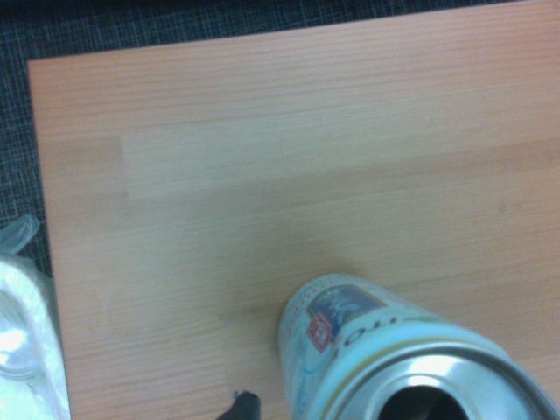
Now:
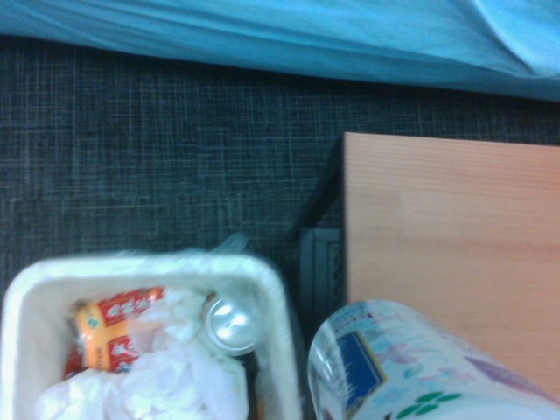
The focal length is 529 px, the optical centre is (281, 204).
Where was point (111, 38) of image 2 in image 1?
out of view
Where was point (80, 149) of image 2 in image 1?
out of view
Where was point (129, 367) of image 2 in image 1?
out of view
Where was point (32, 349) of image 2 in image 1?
out of view
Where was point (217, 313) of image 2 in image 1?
out of view
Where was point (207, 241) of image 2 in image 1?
hidden
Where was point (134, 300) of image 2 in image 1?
out of view
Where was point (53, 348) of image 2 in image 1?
out of view
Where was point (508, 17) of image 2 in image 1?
out of view
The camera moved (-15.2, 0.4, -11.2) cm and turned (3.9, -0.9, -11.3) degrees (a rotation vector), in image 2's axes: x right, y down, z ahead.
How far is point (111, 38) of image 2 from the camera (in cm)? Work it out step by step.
Match in image 1: out of view, so can't triangulate
Estimated depth: about 68.8 cm
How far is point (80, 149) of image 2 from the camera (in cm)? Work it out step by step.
Match in image 1: out of view, so can't triangulate
Estimated depth: about 77.6 cm
